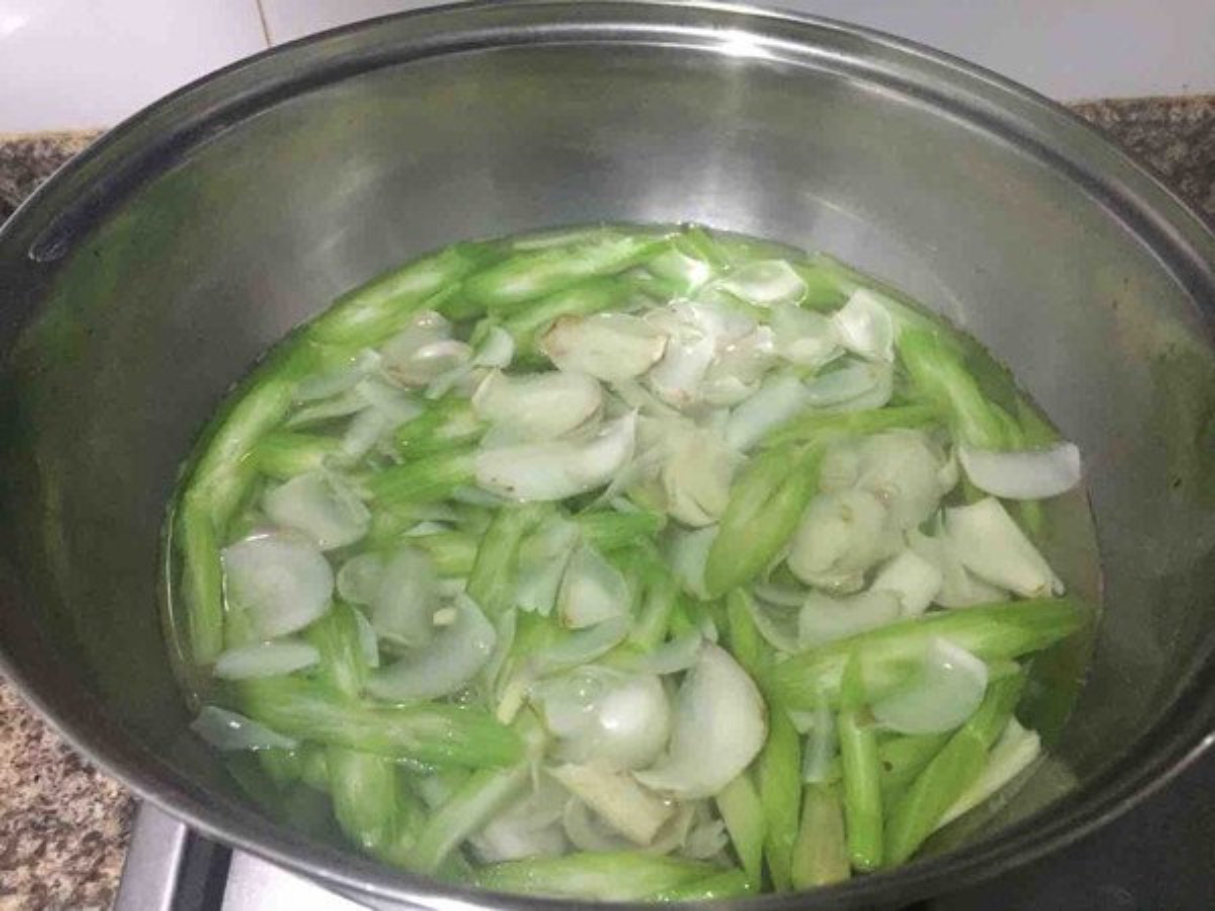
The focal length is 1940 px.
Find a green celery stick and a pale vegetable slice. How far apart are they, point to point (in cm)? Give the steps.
Green celery stick: at (918, 634), depth ~ 46.4 cm
Pale vegetable slice: at (557, 464), depth ~ 50.3 cm
Offset in the image plane ~ 9.6 cm
Depth offset = 50.3 - 46.4 = 3.9 cm
Distance = sqrt(offset in the image plane**2 + depth offset**2) = sqrt(9.6**2 + 3.9**2) = 10.4 cm
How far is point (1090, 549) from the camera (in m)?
0.511
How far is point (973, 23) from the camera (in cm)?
53.5
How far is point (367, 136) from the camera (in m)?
0.531
